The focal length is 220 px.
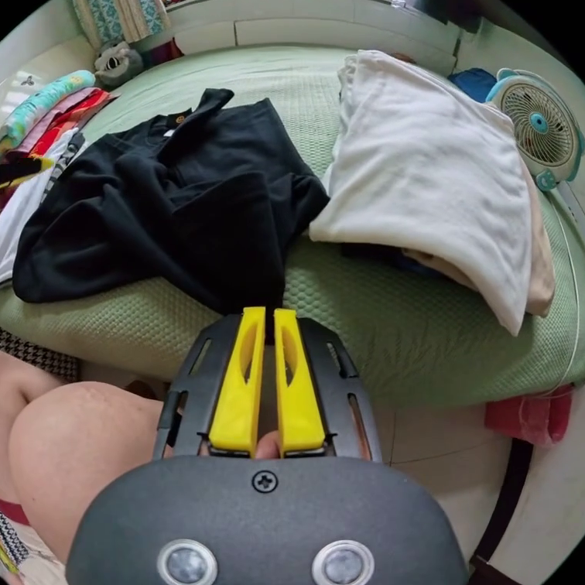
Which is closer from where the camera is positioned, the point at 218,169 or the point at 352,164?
the point at 352,164

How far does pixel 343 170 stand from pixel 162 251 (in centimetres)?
17.4

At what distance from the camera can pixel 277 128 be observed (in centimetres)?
25.8

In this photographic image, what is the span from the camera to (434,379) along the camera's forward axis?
177mm

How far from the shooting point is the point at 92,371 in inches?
21.70

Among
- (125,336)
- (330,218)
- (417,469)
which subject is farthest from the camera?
(417,469)

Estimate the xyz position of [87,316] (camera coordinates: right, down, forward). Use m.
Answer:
(-0.248, 0.022, 0.188)

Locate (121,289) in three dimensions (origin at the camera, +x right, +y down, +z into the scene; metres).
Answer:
(-0.188, -0.008, 0.192)

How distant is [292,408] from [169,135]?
0.441m

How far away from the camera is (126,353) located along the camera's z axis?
0.648ft

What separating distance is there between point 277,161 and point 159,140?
240 mm

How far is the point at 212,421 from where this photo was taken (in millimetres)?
60

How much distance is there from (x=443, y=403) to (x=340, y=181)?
0.250m

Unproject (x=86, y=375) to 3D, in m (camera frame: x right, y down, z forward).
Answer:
(-0.787, 0.295, 0.544)

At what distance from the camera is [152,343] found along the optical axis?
0.185 m

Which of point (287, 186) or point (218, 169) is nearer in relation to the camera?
point (287, 186)

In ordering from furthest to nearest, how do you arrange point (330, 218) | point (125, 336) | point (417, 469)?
1. point (417, 469)
2. point (125, 336)
3. point (330, 218)

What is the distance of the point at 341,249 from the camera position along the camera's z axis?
182 millimetres

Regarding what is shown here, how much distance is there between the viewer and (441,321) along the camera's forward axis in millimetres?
171

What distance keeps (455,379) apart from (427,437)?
1.907 feet

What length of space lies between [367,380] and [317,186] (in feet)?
0.574

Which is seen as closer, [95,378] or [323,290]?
[323,290]

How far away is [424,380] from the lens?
0.178 m
